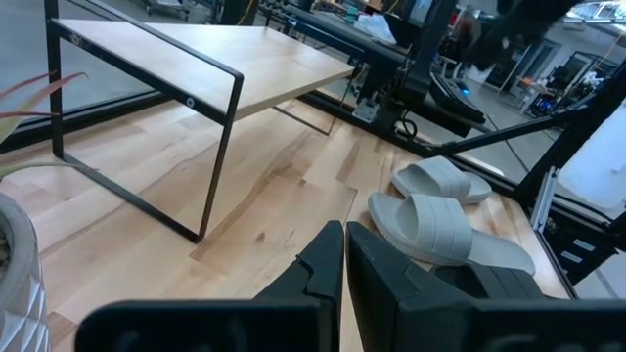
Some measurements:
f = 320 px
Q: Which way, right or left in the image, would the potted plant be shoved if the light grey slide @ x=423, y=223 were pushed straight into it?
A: left
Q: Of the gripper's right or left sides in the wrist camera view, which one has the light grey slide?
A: right
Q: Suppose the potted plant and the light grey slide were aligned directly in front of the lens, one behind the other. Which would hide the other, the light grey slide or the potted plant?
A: the potted plant
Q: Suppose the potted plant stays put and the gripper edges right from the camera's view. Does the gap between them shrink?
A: no
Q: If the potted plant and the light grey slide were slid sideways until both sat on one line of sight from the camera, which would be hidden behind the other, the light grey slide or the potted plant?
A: the light grey slide
